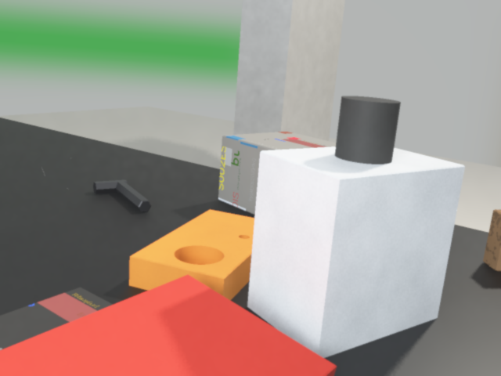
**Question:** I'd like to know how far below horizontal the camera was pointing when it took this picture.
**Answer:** 15 degrees.

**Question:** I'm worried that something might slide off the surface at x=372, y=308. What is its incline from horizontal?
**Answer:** 90 degrees.

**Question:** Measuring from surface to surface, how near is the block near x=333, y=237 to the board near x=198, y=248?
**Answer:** 9 millimeters.

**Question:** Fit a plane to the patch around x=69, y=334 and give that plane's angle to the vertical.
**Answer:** 82 degrees.

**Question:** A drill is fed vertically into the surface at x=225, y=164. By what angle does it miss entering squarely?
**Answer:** 90 degrees.

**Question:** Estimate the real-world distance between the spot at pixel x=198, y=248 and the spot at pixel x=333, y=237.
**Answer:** 94 millimeters.

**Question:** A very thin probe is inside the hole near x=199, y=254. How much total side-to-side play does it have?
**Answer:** 23 millimeters.

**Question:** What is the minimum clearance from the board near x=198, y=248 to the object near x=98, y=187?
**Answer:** 52 millimeters.

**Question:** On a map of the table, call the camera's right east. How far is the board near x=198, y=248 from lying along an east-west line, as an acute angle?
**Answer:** 69 degrees.

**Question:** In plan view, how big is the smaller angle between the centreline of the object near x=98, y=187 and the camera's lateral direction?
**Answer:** 59 degrees.

